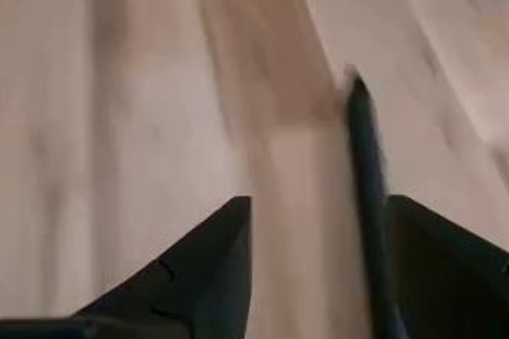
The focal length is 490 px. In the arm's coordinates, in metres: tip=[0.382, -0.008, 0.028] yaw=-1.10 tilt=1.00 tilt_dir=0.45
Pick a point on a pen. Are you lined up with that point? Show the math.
Pen: at (369, 257)
Spot straight below the gripper: (313, 280)
Offset right in the picture ~ 0.017 m
Offset up in the picture ~ 0.007 m
Picture right, in the arm's axes = (cos(yaw), sin(yaw)) = (cos(-1.10), sin(-1.10)) = (0.454, -0.891)
Picture up, in the arm's axes = (-sin(yaw), cos(yaw)) = (0.891, 0.454)
Move = offset right * picture right + offset up * picture up = 0.017 * (0.454, -0.891) + 0.007 * (0.891, 0.454) = (0.014, -0.012) m
Target = tip + move = (0.382, -0.008) + (0.014, -0.012) = (0.396, -0.020) m
Distance to move = sqrt(0.014**2 + (-0.012)**2) = 0.018 m
Lined up (within 0.02 m)? 0.018 < 0.02, so yes
